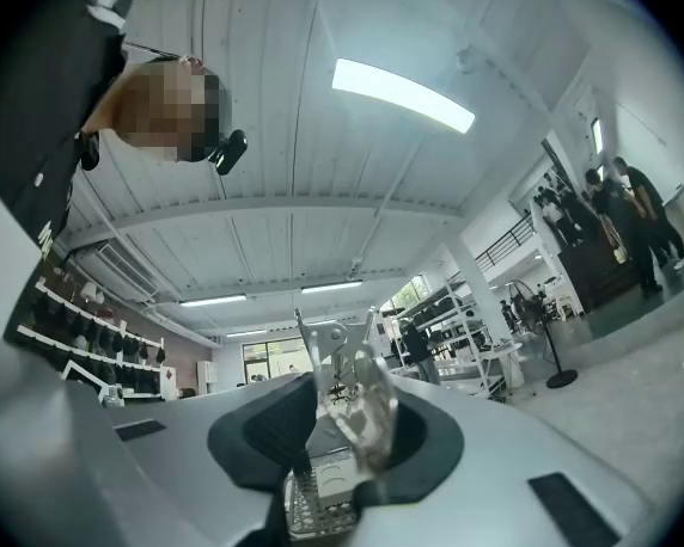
[INFO] depth reading for point (195, 264): 2.3 meters
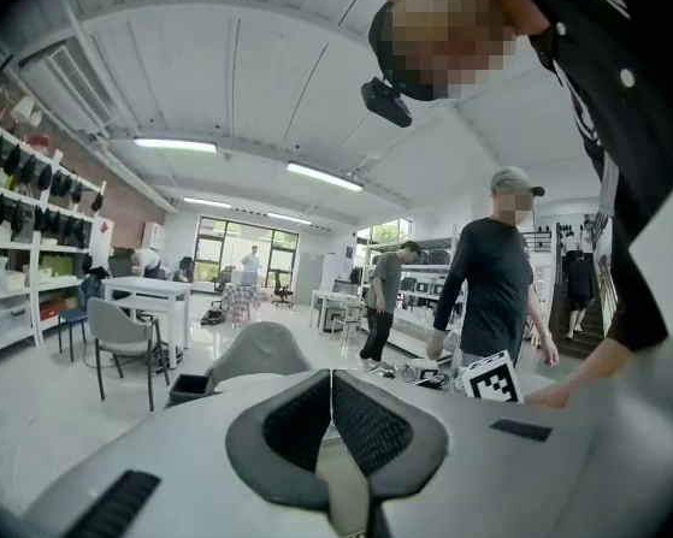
[INFO] depth reading for point (284, 212): 4.8 meters
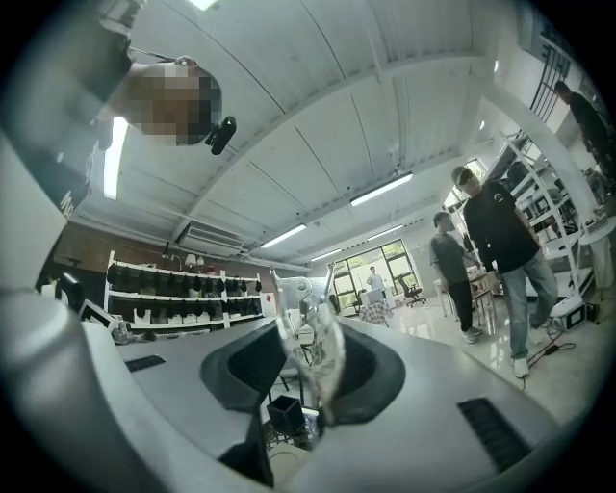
[INFO] depth reading for point (182, 272): 2.0 meters
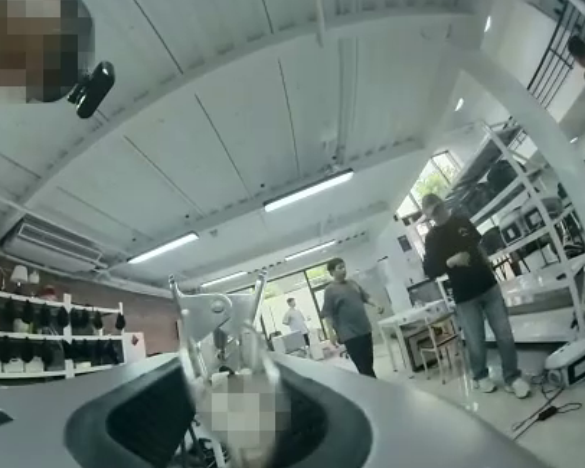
[INFO] depth reading for point (114, 146): 1.4 meters
